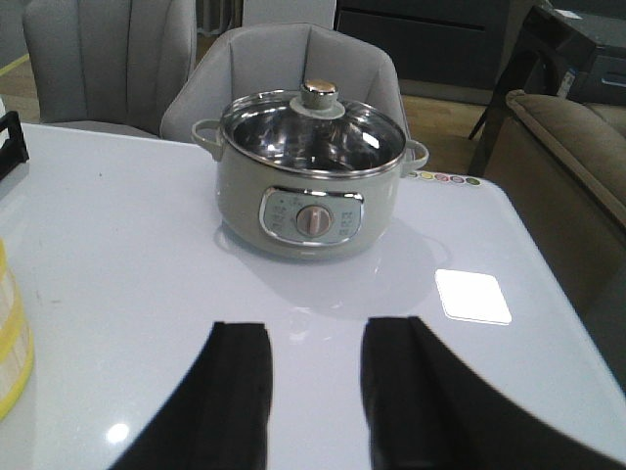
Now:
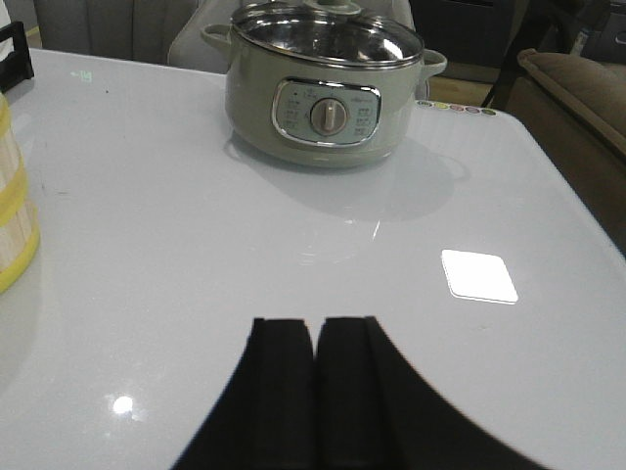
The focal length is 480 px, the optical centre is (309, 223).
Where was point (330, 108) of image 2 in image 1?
[314, 214]
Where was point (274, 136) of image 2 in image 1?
[262, 235]
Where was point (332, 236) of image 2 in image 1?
[317, 342]
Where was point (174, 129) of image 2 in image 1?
[166, 217]
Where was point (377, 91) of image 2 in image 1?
[360, 196]
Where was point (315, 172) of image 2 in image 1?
[302, 263]
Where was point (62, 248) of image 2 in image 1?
[55, 370]
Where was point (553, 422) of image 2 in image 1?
out of view
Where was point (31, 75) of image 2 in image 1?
[26, 159]
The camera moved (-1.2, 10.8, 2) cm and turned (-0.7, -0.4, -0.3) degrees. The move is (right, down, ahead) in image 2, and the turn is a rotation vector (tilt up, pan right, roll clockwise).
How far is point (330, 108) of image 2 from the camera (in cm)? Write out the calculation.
Match in image 1: (314, 214)
Lens distortion: small
Corrected for the turn = (314, 214) rotated by (0.7, 0.4, 0.3) degrees = (317, 208)
Disparity in y = 208 − 108 = 100 px
Pixels from centre = 208 − 223 = -15 px
Depth = (focal length × move down − pixels from centre × move ahead) / disparity = (480 × 10.8 − (-15) × 2) / 100 = (5184 − (-30)) / 100 = 5214 / 100 = 52.1 cm
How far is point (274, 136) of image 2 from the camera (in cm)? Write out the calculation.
Match in image 1: (262, 235)
Lens distortion: small
Corrected for the turn = (262, 235) rotated by (0.7, 0.4, 0.3) degrees = (265, 229)
Disparity in y = 229 − 136 = 93 px
Pixels from centre = 229 − 223 = 6 px
Depth = (focal length × move down − pixels from centre × move ahead) / disparity = (480 × 10.8 − 6 × 2) / 93 = (5184 − 12) / 93 = 5172 / 93 = 55.6 cm
